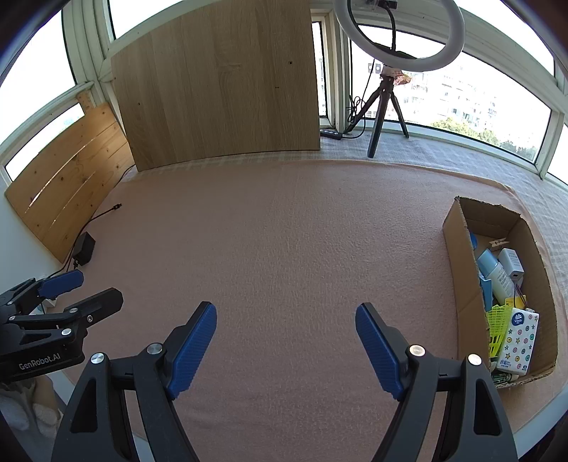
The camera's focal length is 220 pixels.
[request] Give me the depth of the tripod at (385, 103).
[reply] 0.364 metres
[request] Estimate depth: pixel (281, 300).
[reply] 0.256 metres
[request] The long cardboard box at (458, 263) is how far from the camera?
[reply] 0.221 metres
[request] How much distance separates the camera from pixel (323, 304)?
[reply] 0.246 metres
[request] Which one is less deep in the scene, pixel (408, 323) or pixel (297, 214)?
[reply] Pixel (408, 323)
